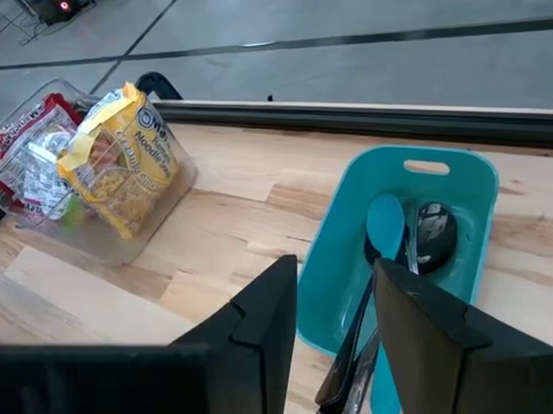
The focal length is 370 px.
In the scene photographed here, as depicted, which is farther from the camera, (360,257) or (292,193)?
(292,193)

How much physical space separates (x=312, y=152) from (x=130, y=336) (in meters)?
0.250

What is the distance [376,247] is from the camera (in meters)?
0.281

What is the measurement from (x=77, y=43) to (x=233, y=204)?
13.867 feet

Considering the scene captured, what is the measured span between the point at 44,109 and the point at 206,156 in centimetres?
20.6

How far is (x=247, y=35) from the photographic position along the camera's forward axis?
8.109 feet

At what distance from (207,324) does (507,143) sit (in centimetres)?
32.1

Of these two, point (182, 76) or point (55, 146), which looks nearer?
point (55, 146)

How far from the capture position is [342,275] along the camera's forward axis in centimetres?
28.2

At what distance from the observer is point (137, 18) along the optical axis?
138.25 inches

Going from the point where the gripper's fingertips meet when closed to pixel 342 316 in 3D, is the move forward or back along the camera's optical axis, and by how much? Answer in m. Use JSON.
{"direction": "forward", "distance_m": 0.167}

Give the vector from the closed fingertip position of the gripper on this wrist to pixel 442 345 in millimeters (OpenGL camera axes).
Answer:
(10, -5, 46)

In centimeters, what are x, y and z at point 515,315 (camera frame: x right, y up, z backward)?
(15.5, -7.1, -23.0)

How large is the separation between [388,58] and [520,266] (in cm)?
173.4

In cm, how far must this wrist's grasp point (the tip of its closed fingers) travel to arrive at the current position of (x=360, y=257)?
19.4

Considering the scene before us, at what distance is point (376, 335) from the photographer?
198mm

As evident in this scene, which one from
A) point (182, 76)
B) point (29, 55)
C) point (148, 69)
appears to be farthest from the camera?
point (29, 55)

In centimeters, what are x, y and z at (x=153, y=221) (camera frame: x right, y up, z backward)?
(-13.2, -1.6, -41.7)

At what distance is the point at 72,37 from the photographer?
397.4cm

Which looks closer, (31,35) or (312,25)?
(312,25)

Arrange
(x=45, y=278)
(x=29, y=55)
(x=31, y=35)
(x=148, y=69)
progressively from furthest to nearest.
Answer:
1. (x=31, y=35)
2. (x=29, y=55)
3. (x=148, y=69)
4. (x=45, y=278)

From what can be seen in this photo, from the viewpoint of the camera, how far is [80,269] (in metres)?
0.441

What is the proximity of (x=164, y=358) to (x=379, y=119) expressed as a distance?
0.358m

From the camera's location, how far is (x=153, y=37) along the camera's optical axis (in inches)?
122.35

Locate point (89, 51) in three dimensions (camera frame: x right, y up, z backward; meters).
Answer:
(-1.705, 1.430, -3.540)

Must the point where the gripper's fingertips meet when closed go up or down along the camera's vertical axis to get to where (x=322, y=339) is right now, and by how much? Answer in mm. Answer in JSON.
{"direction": "down", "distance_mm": 66}

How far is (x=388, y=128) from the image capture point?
1.164ft
